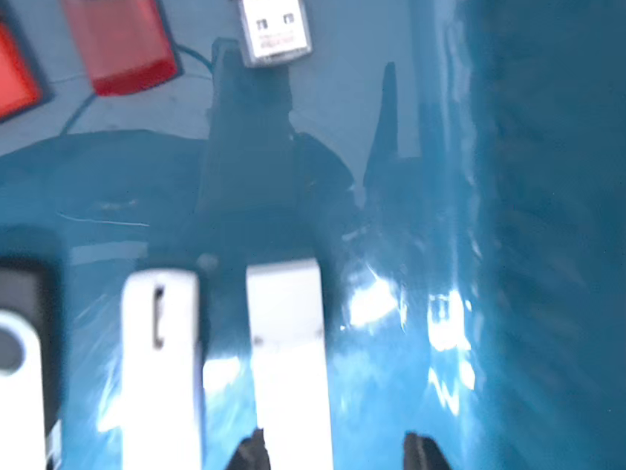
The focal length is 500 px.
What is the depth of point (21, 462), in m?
0.113
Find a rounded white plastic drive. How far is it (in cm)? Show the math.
Position in the image: (161, 395)
Endpoints: (117, 399), (203, 399)
Span in the image = 203 - 117 = 86 px
Real span ~ 1.9 cm
Distance from the camera = focal length * real span / span in the image = 500 * 1.9 / 86 = 11.0 cm
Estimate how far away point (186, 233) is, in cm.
11.5
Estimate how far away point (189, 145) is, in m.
0.112
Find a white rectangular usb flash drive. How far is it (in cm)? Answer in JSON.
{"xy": [291, 365], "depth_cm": 12.0}
